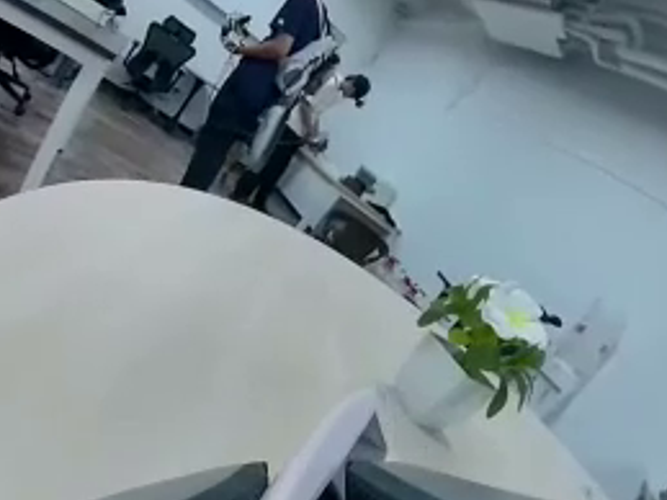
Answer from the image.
Tell me how wide the small potted white flower at (485, 346) is.
a: 0.103m
b: 0.026m
c: 0.013m
d: 0.052m
a
How far away does the small potted white flower at (485, 346) sit from the point where this was shot?
a: 0.305m
b: 0.528m
a
